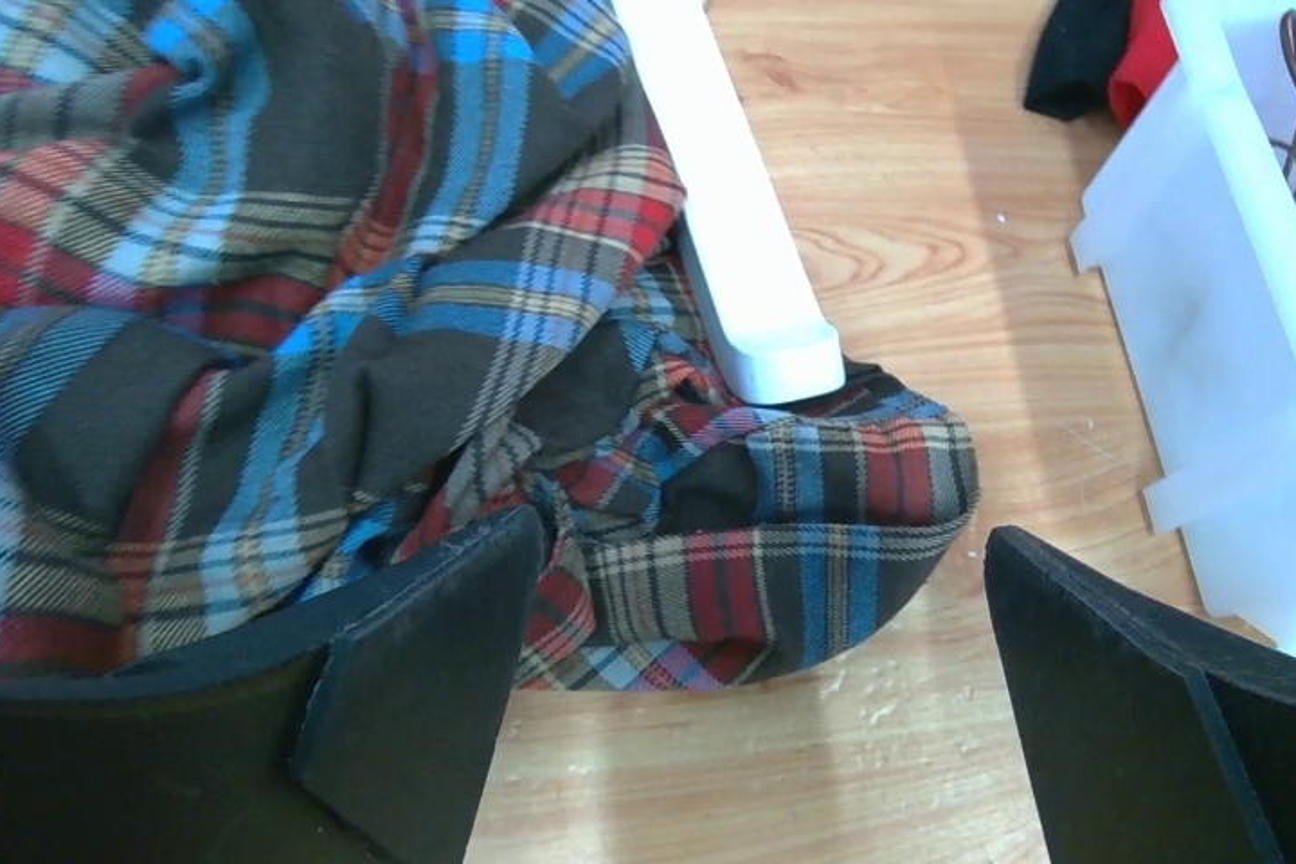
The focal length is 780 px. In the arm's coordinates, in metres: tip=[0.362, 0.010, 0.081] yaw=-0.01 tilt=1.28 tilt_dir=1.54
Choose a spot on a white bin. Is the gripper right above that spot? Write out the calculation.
White bin: pixel (1289, 504)
Where the gripper would land: (751, 591)
Gap right in the picture ≈ 0.122 m
Gap up in the picture ≈ 0.017 m
Picture right, in the arm's axes = (cos(yaw), sin(yaw)) = (cos(-0.01), sin(-0.01)) = (1.000, -0.010)
Picture up, in the arm's axes = (-sin(yaw), cos(yaw)) = (0.010, 1.000)
Move = gap right × picture right + gap up × picture up = 0.122 × (1.000, -0.010) + 0.017 × (0.010, 1.000) = (0.122, 0.016) m
Goal = tip + move = (0.362, 0.010) + (0.122, 0.016) = (0.484, 0.026) m
Length of the move = √(0.122² + 0.016²) = 0.123 m
Lined up (within 0.02 m)? 0.123 ≥ 0.02, so no
